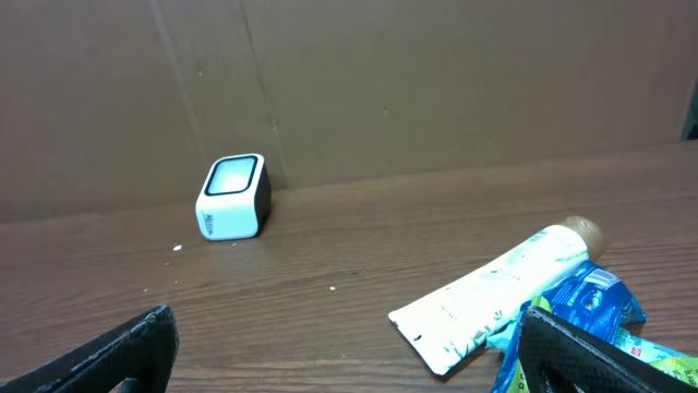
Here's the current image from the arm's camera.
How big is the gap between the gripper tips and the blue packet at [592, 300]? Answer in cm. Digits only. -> 23.7
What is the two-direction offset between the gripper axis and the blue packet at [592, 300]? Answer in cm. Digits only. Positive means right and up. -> (17.5, -10.0)
